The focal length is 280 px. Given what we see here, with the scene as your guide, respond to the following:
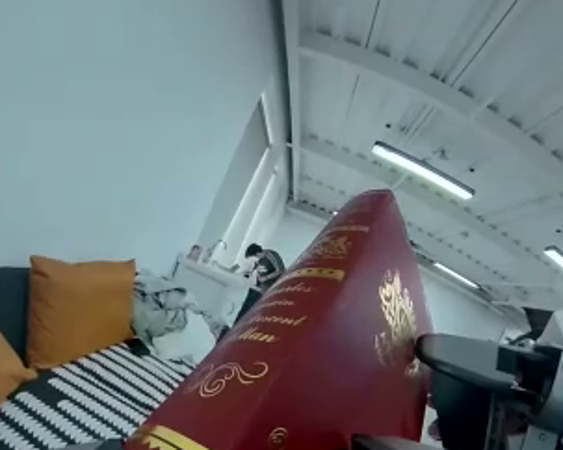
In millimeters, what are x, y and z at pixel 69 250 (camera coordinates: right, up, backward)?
(-840, -57, -950)

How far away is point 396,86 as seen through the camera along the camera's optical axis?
226.5 cm

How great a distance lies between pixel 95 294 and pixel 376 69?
2465 mm

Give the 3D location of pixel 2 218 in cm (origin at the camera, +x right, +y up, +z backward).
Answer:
(-82.4, 7.8, -63.1)

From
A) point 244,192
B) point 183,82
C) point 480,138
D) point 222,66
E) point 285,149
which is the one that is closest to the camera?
point 183,82

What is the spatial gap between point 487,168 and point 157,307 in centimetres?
342.1

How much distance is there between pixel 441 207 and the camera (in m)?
3.89

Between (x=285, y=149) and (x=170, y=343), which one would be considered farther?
(x=285, y=149)

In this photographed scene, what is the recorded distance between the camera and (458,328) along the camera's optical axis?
5060 mm

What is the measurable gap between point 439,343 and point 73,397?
3.021 ft

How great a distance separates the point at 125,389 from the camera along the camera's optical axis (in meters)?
0.75

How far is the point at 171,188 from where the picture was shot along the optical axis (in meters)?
1.64

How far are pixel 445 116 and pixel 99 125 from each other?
278.9 cm

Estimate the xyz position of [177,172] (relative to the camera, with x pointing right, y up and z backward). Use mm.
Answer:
(-600, 331, -1630)

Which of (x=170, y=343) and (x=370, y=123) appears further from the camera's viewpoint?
(x=370, y=123)

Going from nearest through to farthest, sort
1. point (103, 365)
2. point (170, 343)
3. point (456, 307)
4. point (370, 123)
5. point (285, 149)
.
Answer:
point (103, 365), point (170, 343), point (370, 123), point (285, 149), point (456, 307)

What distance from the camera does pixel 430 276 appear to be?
17.593 feet

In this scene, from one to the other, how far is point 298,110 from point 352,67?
107.9 centimetres

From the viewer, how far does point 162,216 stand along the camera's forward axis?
162.5cm

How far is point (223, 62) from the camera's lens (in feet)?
5.56

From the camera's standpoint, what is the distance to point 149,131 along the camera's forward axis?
1.26m

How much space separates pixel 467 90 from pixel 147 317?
2.82 m

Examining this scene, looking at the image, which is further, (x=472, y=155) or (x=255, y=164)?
(x=255, y=164)
